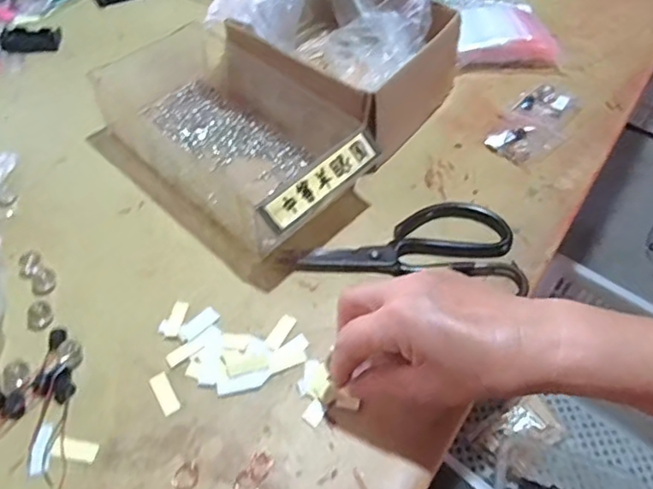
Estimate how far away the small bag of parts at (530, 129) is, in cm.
57.8
